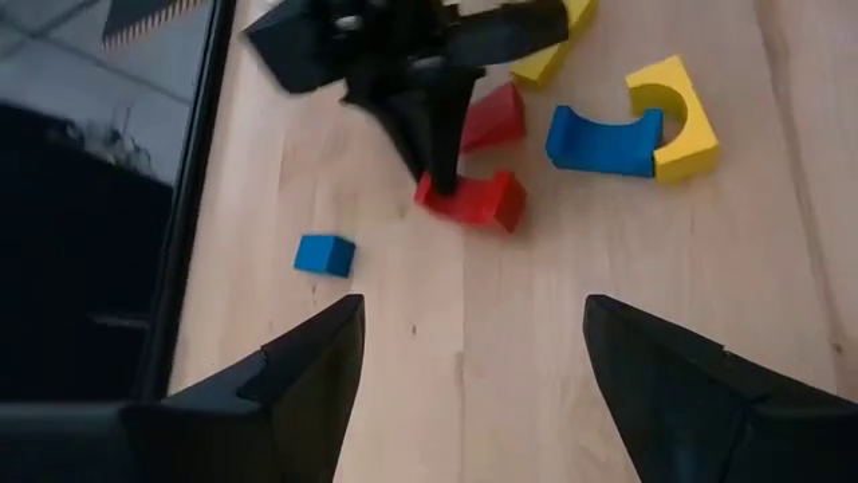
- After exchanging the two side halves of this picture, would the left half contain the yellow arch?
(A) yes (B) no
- A
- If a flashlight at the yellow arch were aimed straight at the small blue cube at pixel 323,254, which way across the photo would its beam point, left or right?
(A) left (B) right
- A
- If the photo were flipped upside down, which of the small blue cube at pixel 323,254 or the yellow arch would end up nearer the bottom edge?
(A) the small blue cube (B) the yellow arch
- B
